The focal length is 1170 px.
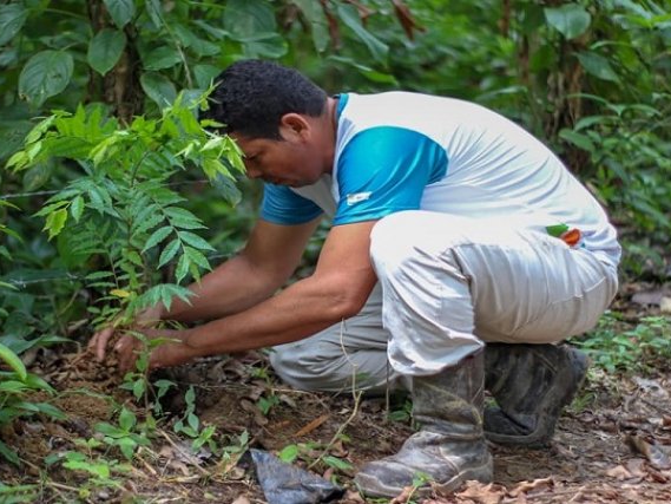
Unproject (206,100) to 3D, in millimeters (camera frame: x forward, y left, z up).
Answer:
(3128, 343, 403)

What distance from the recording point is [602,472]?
3315mm

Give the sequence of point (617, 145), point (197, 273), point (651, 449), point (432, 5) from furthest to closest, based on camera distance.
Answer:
point (432, 5)
point (617, 145)
point (651, 449)
point (197, 273)

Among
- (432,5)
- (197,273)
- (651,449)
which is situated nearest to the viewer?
(197,273)

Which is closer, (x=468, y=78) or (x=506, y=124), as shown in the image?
(x=506, y=124)

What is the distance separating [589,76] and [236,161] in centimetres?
278

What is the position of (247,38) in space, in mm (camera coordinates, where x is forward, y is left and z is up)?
(3869, 292, 705)

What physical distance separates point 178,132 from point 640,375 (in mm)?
2041

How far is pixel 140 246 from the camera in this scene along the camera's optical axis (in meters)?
3.11

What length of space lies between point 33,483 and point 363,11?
213cm

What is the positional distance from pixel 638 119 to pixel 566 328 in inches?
84.8

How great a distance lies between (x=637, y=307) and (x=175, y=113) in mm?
2709

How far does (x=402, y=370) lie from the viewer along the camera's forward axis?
3.00 metres

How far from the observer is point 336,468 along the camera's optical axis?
310 cm

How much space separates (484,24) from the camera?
7391 millimetres

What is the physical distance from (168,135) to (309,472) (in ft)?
3.04

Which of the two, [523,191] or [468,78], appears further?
[468,78]

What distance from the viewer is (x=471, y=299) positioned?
3.04 m

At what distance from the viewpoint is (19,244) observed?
504cm

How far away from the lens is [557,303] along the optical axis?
3.23 m

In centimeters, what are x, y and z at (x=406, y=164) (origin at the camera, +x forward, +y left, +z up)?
(309, -19, 23)

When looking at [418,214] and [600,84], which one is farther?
[600,84]

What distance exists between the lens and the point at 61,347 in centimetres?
389
